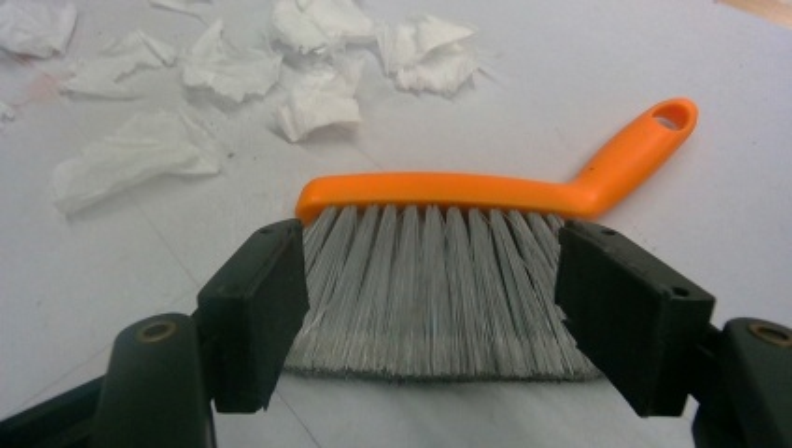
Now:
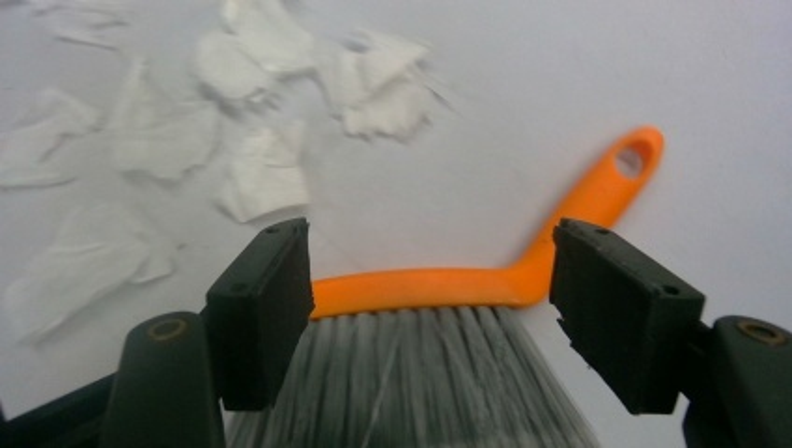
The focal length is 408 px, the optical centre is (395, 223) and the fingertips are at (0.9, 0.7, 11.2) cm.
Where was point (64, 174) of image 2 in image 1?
[134, 91]
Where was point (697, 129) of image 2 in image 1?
[727, 114]
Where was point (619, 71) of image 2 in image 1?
[647, 68]
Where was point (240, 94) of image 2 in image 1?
[305, 44]
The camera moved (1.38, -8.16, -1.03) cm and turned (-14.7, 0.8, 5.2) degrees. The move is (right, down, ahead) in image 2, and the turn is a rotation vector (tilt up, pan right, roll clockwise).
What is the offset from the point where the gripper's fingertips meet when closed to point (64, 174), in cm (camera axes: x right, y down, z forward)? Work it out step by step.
In image 1: (134, 91)
Lens distortion: small
Without the rotation = (134, 91) rotated by (14.7, -0.8, -5.2) degrees = (76, -11)
Shift in y = -11 − 174 = -185 px
Pixels from centre = -11 − 223 = -234 px
Depth = (focal length × move down − pixels from centre × move ahead) / shift = (408 × (-8.16) − (-234) × (-1.03)) / (-185) = (-3329.28 − 241.02) / (-185) = -3570.3 / (-185) = 19.3 cm
Right of the camera ≈ -15.9 cm
Down from the camera ≈ -2.3 cm
From the fingertips = (right, down, depth) − fingertips = (-15.9, -2.3, 19.3) − (0.9, 0.7, 11.2) = (-16.8, -3.0, 8.1) cm
Between the fingers? no
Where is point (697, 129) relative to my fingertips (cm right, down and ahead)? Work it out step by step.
In image 1: (727, 114)
Lens distortion: small
Without the rotation = (727, 114) rotated by (14.7, -0.8, -5.2) degrees = (740, -42)
Shift in y = -42 − 129 = -171 px
Pixels from centre = -42 − 223 = -265 px
Depth = (focal length × move down − pixels from centre × move ahead) / shift = (408 × (-8.16) − (-265) × (-1.03)) / (-171) = (-3329.28 − 272.95) / (-171) = -3602.23 / (-171) = 21.1 cm
Right of the camera ≈ 15.8 cm
Down from the camera ≈ -4.9 cm
From the fingertips = (right, down, depth) − fingertips = (15.8, -4.9, 21.1) − (0.9, 0.7, 11.2) = (14.9, -5.6, 9.9) cm
Between the fingers? no
